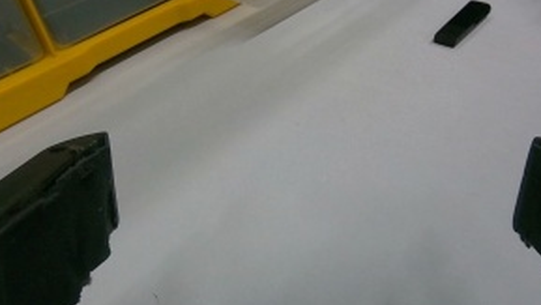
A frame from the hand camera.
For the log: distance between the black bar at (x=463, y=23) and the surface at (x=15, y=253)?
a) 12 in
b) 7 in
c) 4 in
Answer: a) 12 in
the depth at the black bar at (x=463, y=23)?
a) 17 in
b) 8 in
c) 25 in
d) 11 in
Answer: d) 11 in
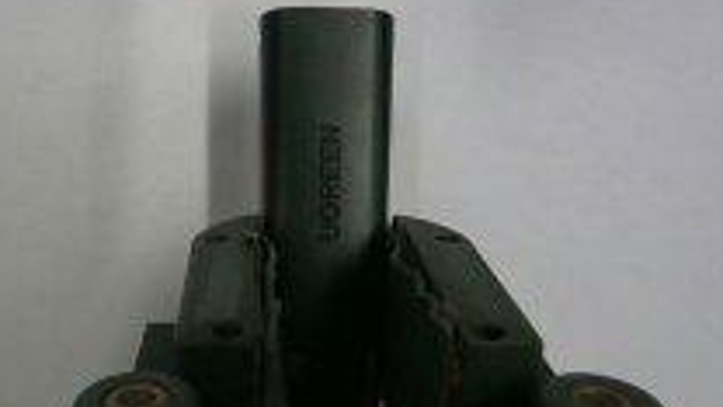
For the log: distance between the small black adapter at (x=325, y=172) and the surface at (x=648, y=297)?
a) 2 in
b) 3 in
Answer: b) 3 in
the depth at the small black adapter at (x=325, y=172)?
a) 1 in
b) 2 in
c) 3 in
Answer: c) 3 in
